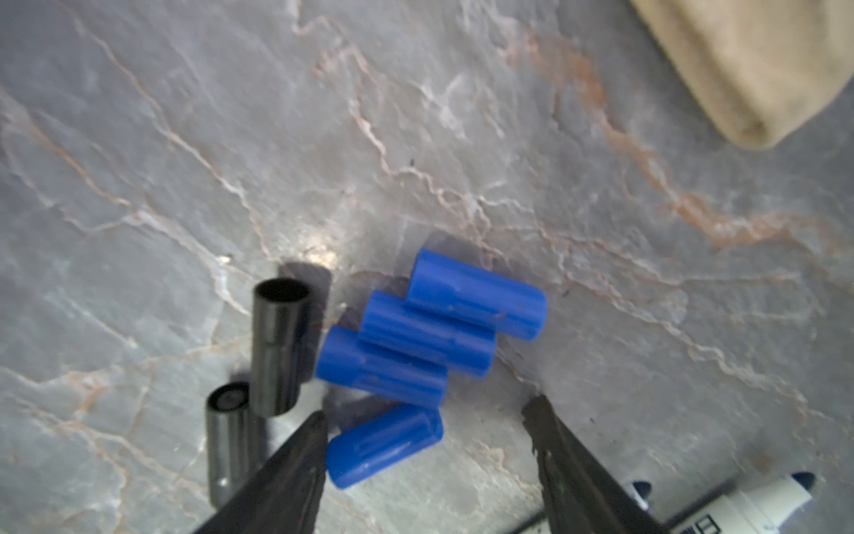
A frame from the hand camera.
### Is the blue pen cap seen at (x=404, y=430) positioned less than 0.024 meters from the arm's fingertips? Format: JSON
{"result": true}

